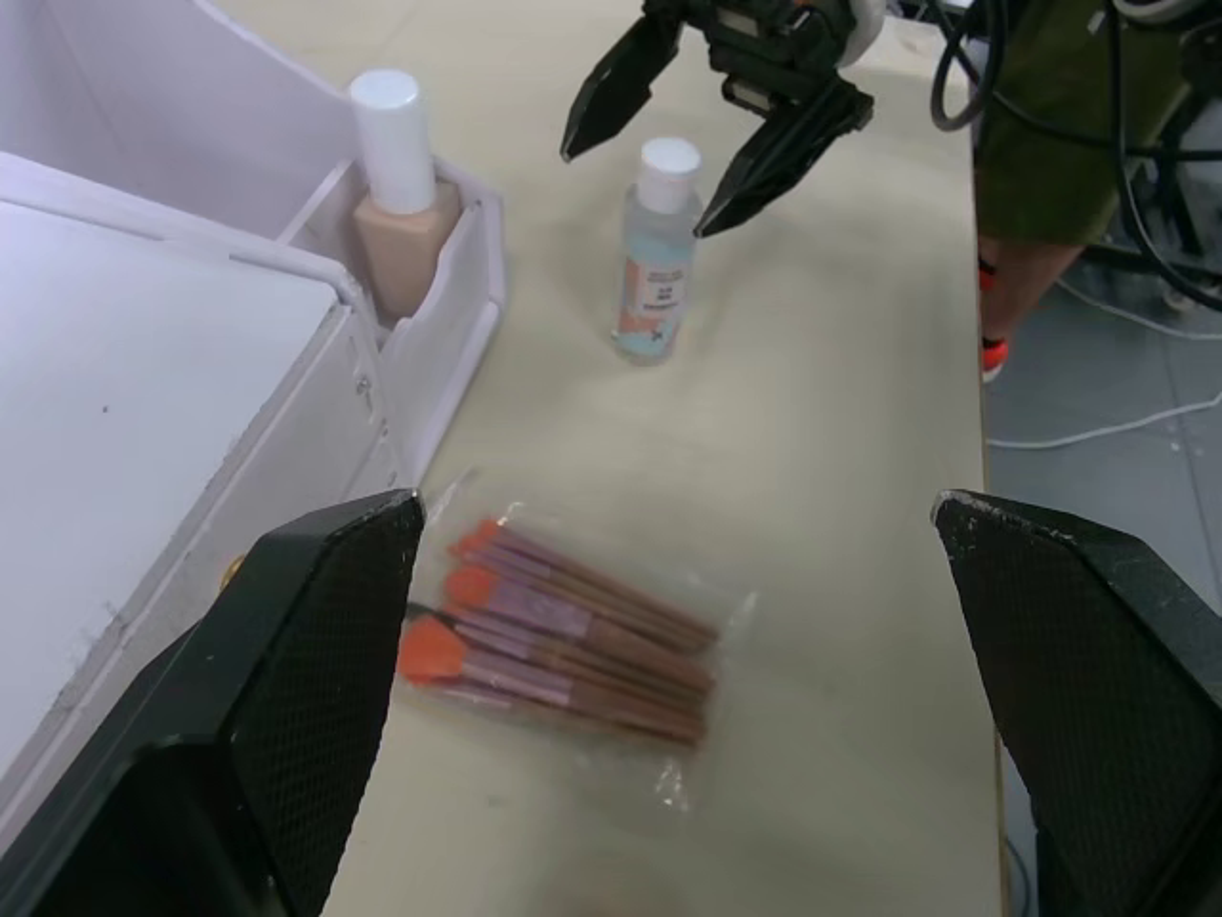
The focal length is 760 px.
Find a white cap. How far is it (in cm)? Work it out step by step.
Pixel: (388, 104)
Opposite edges: (362, 148), (426, 135)
Span in pixels = sqrt((426 - 362)**2 + (148 - 135)**2) = 65 px
True span ~ 2.3 cm
Distance from the camera = focal length * true span / span in pixels = 760 * 2.3 / 65 = 26.9 cm
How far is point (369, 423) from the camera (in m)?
0.23
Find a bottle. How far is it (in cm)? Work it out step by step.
Pixel: (409, 211)
Opposite edges: (369, 71), (429, 288)
Span in pixels = sqrt((429 - 369)**2 + (288 - 71)**2) = 225 px
True span ~ 8.0 cm
Distance from the camera = focal length * true span / span in pixels = 760 * 8.0 / 225 = 27.0 cm
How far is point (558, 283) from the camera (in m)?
0.38
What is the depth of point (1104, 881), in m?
0.07
